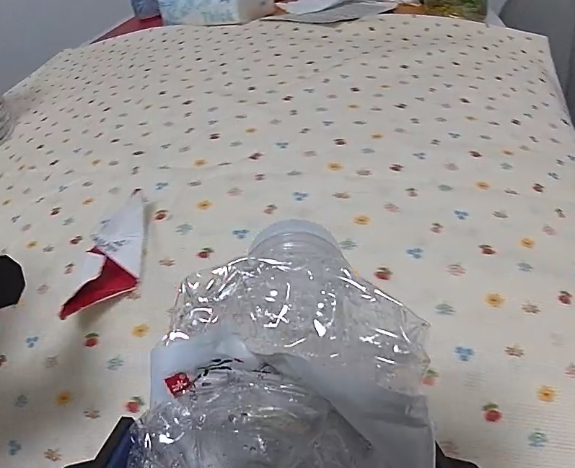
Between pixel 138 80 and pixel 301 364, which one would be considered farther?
pixel 138 80

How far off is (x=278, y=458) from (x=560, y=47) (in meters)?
0.697

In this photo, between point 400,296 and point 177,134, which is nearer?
point 400,296

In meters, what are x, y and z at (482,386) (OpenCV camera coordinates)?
(0.077, 0.056, 0.153)

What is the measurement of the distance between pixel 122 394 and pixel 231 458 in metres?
0.100

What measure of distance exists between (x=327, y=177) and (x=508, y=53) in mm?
320

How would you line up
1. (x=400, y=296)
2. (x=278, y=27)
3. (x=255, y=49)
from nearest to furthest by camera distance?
1. (x=400, y=296)
2. (x=255, y=49)
3. (x=278, y=27)

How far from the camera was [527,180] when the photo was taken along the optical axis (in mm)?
245

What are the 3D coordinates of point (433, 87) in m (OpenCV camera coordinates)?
(0.122, -0.126, 0.347)

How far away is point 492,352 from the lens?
16.4 centimetres

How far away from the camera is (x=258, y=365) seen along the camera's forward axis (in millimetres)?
96

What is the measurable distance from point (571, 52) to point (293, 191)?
1.854 ft

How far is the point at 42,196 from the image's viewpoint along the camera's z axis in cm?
29.2

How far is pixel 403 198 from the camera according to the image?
0.240m

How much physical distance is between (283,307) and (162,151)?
0.783ft

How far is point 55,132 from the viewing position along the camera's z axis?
14.84 inches

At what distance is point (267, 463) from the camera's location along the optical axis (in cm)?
8.5

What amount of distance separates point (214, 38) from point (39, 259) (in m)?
0.376

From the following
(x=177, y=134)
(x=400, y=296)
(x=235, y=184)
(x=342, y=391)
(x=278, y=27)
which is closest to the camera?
(x=342, y=391)

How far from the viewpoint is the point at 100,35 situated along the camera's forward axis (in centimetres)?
71.7

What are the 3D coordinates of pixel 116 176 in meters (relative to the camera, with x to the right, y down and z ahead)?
(-0.118, -0.043, 0.292)

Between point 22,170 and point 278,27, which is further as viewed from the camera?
point 278,27

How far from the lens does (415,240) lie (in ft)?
0.706
